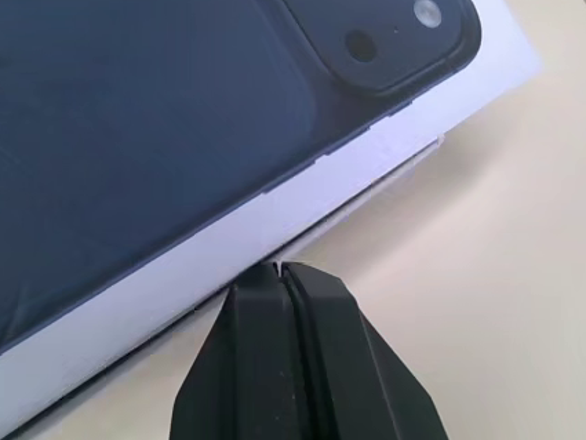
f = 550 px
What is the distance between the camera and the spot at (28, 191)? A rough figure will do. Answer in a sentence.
I'd estimate 8 cm.
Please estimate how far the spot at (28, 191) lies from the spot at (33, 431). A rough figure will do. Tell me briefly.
4 cm or so.
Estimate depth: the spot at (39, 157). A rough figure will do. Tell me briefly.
Looks like 8 cm.
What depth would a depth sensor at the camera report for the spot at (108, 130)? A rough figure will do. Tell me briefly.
Around 9 cm.
